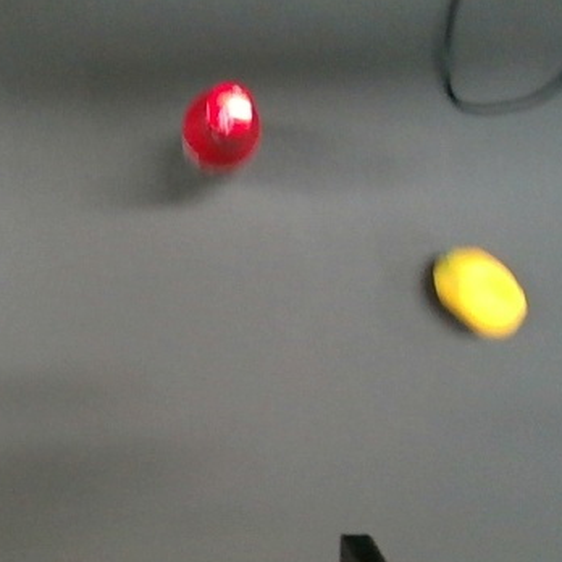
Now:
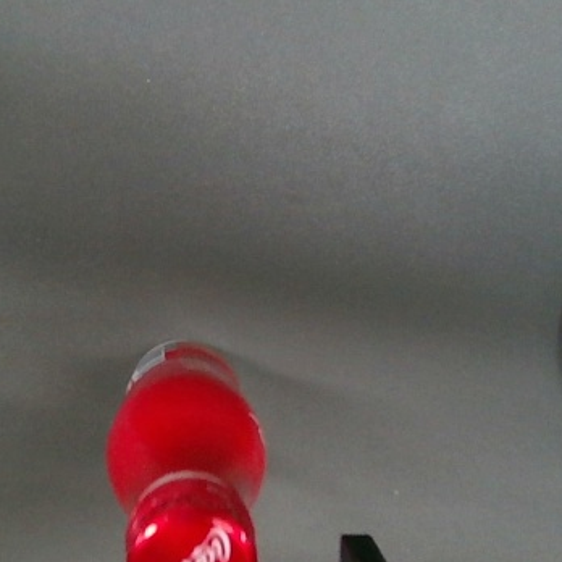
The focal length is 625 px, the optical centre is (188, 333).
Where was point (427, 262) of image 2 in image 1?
[339, 48]
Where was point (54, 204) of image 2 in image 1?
[110, 59]
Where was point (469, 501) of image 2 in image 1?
[393, 193]
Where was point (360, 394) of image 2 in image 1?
[314, 139]
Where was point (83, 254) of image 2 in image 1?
[133, 86]
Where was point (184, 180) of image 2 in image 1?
[184, 28]
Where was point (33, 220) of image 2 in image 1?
[100, 72]
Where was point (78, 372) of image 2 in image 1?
[145, 158]
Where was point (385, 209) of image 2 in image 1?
[307, 20]
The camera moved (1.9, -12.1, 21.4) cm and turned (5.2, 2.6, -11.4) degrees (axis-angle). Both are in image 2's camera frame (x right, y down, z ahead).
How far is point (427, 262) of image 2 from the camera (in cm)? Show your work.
Match in image 1: (339, 48)
Lens distortion: small
Without the rotation = (339, 48) rotated by (-5.2, -2.6, 11.4) degrees = (350, 147)
Disparity in y = 147 - 262 = -115 px
Pixels from centre = 147 - 333 = -186 px
Depth = (focal length * move down - pixels from centre * move ahead) / disparity = (625 * (-12.1) - (-186) * 21.4) / (-115) = (-7562.5 - (-3980.4)) / (-115) = -3582.1 / (-115) = 31.1 cm
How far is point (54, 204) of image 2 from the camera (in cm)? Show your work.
Match in image 1: (110, 59)
Lens distortion: small
Without the rotation = (110, 59) rotated by (-5.2, -2.6, 11.4) degrees = (133, 110)
Disparity in y = 110 - 204 = -94 px
Pixels from centre = 110 - 333 = -223 px
Depth = (focal length * move down - pixels from centre * move ahead) / disparity = (625 * (-12.1) - (-223) * 21.4) / (-94) = (-7562.5 - (-4772.2)) / (-94) = -2790.3 / (-94) = 29.7 cm
